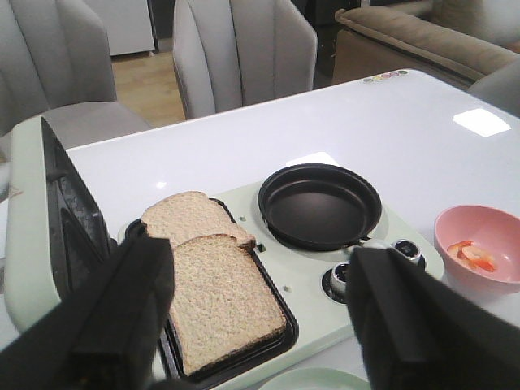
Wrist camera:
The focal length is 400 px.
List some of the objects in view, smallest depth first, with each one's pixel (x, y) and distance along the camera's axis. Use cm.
bread slice: [223, 305], 41.3 cm
bread slice: [180, 218], 51.5 cm
orange food piece: [473, 256], 52.8 cm
pink bowl: [496, 231], 54.9 cm
black frying pan: [313, 206], 55.9 cm
gray upholstered chair: [228, 54], 132.7 cm
brown sofa: [460, 43], 140.6 cm
gray upholstered chair: [55, 61], 147.0 cm

